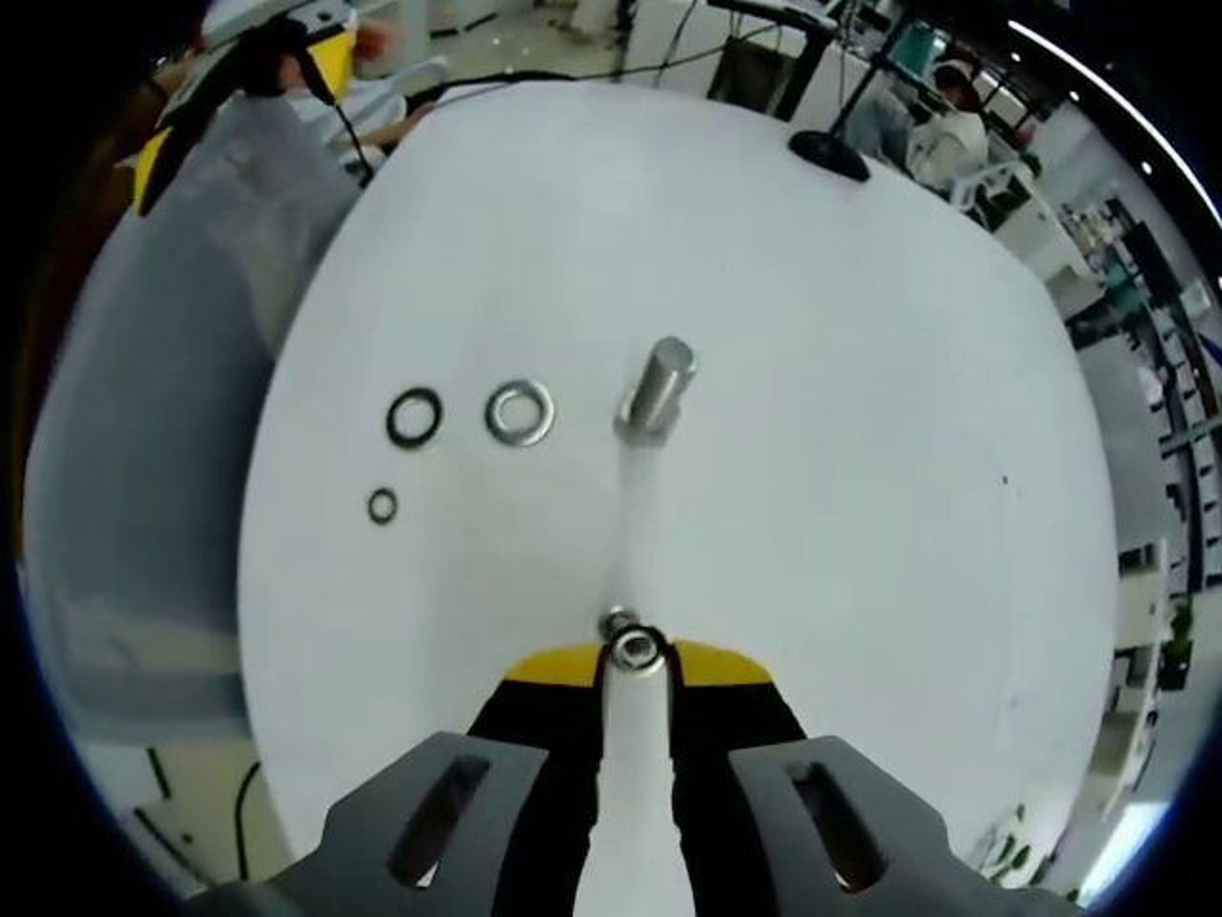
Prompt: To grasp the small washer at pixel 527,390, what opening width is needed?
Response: 0.036 meters

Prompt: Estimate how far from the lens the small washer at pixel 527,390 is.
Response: 0.206 meters

